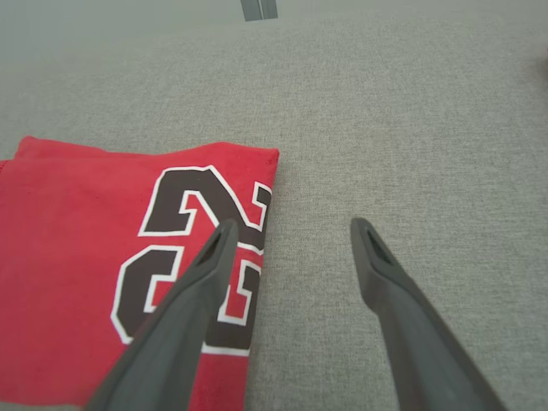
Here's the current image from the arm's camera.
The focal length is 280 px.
Q1. What's the range from the camera to the surface at 459,128?
A1. 19.0 cm

Q2. Depth check: which is nearer the camera, the surface at 168,225 or the surface at 454,56?
A2. the surface at 168,225

Q3. Camera-to-surface at 101,101 range?
A3. 27.3 cm

Q4. Tell me the distance between the camera and the surface at 374,289.
A4. 8.3 cm

Q5. Which sits further from the lens, the surface at 9,84 or the surface at 290,53?
A5. the surface at 9,84

